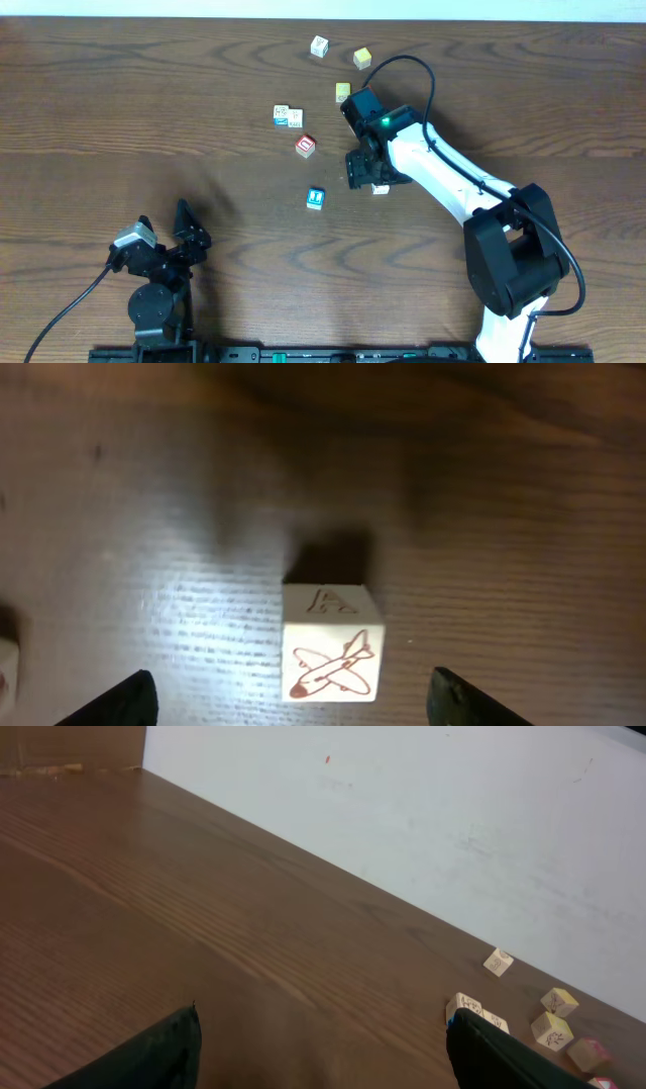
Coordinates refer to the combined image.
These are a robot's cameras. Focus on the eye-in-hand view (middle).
Question: Could you tell me the width of the white airplane block at (330, 652), in centimetres? Round it.
Answer: Around 3 cm.

Question: depth of the white airplane block at (330, 652)
Report lengths in centimetres. Round it.
Answer: Around 11 cm.

